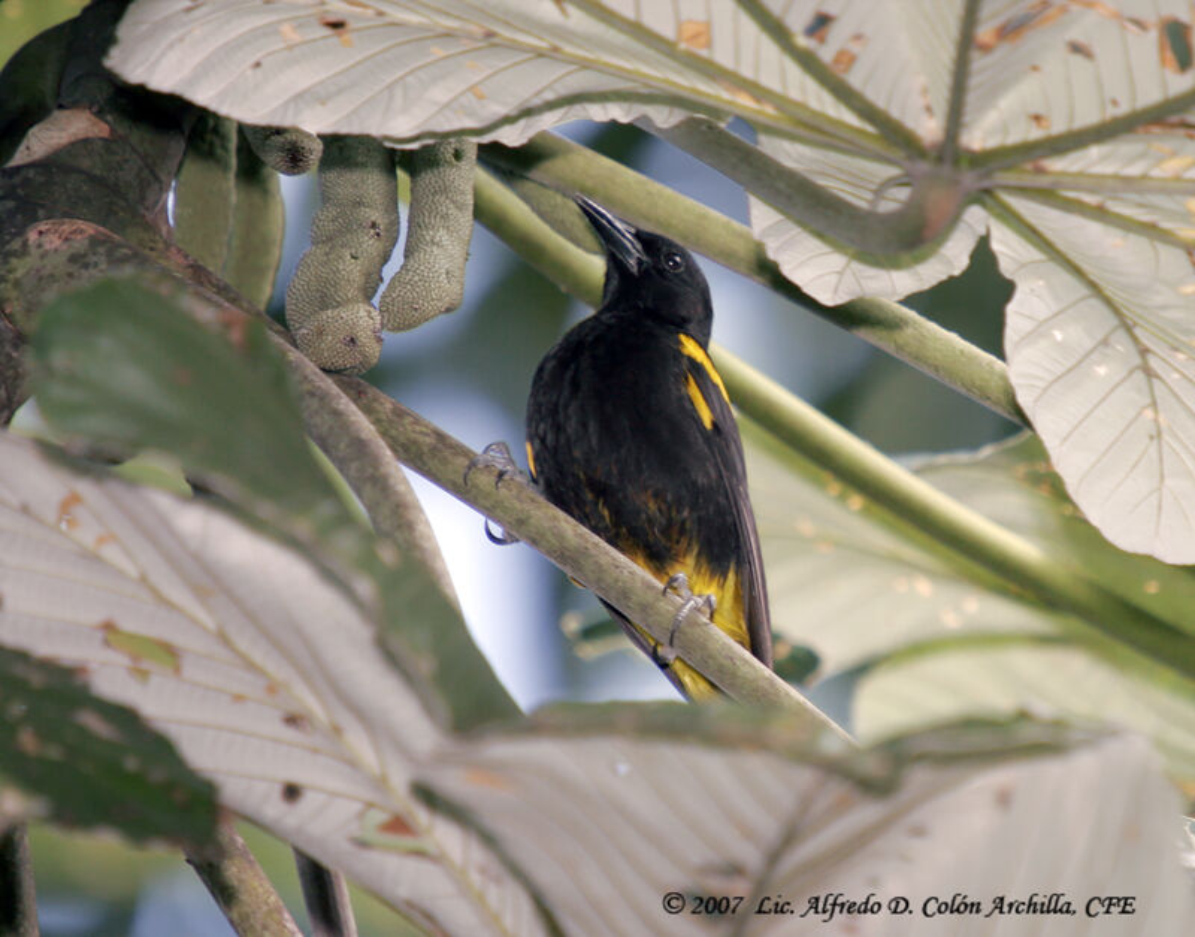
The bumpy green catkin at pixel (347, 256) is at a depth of 55.4 centimetres.
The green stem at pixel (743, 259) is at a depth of 57.1 centimetres.
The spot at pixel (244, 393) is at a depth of 37.8 centimetres.
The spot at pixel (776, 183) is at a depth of 46.8 centimetres.
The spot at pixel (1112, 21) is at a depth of 45.5 centimetres.
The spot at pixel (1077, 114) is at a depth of 47.0 centimetres.
